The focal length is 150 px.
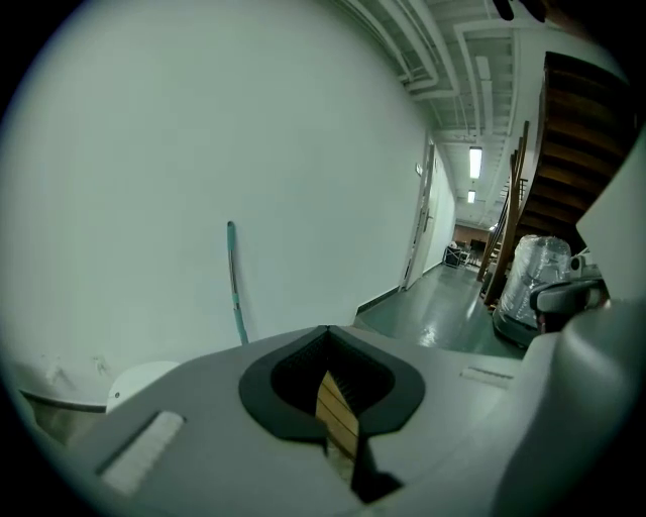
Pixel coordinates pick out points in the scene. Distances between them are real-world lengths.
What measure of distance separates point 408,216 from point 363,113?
1064 millimetres

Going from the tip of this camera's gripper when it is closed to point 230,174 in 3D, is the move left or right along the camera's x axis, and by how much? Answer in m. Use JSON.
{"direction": "left", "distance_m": 0.326}

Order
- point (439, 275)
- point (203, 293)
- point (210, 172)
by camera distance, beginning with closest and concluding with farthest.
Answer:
point (210, 172) → point (203, 293) → point (439, 275)

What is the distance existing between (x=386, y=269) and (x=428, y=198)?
1.06 m

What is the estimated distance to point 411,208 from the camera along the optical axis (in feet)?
4.72

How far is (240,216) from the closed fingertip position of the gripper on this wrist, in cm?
52.1

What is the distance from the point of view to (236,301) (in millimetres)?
493

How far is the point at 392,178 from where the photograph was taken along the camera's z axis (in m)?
1.06

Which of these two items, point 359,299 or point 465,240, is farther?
point 465,240

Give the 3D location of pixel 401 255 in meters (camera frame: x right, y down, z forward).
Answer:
(0.825, 0.058, 1.537)

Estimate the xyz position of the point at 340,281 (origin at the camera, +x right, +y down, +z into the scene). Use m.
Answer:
(0.100, 0.196, 0.952)

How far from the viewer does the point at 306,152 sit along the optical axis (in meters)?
0.58

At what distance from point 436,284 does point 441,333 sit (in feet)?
4.78

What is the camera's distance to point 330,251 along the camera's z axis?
82.6 centimetres

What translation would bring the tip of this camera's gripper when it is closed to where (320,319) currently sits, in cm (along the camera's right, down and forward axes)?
(-3.8, 39.2, 81.3)

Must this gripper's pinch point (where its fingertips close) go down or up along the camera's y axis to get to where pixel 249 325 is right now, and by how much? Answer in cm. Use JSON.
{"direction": "down", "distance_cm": 29.3}

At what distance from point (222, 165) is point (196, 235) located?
248 mm

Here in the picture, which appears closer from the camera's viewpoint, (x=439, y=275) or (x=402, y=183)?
(x=402, y=183)

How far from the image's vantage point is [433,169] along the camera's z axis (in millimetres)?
1507

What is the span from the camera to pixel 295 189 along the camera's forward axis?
601 mm

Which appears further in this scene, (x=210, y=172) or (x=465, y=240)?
(x=465, y=240)

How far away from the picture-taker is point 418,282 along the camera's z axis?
7.267 feet

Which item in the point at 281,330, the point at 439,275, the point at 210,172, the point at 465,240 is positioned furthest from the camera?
the point at 465,240

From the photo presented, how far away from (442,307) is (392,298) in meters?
0.71

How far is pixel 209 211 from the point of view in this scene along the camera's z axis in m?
0.42

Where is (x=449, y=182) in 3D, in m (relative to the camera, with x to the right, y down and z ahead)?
(2.922, -1.606, 2.773)

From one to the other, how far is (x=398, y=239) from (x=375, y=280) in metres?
0.46
